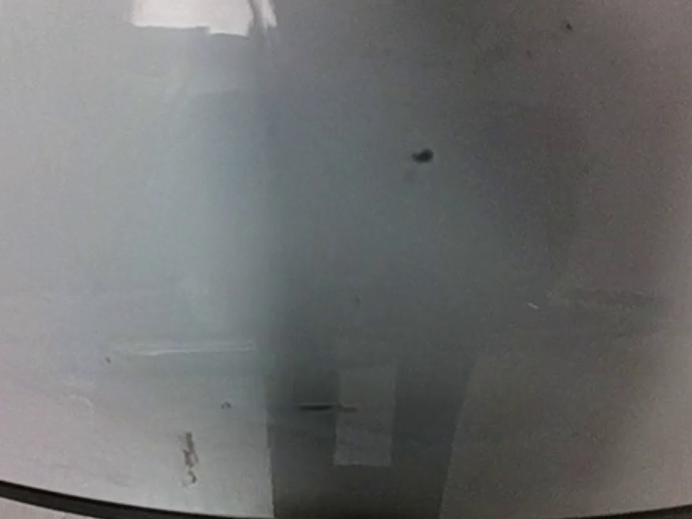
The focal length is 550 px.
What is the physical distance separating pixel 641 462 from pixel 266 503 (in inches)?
3.08

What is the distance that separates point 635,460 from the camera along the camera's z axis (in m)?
0.097

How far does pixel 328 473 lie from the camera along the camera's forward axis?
0.326 feet

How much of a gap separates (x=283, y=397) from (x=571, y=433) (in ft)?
0.181

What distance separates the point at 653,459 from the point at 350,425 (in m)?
0.064

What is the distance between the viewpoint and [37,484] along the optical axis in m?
0.107

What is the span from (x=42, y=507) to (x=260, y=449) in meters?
0.063

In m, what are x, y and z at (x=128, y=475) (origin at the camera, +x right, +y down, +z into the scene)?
(-0.046, 0.046, 0.104)

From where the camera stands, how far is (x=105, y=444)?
0.336 feet

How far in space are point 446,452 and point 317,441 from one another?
2.4 centimetres

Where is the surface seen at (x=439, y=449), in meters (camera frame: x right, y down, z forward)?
(0.018, 0.036, 0.098)

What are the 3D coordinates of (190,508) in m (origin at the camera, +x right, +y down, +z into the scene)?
(-0.033, 0.053, 0.105)

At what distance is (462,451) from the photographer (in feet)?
0.320

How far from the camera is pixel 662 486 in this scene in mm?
98

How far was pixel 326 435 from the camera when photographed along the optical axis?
0.320ft

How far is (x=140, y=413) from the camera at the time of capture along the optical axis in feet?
0.326

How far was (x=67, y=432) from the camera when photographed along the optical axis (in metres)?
0.102

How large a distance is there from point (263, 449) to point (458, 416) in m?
0.037
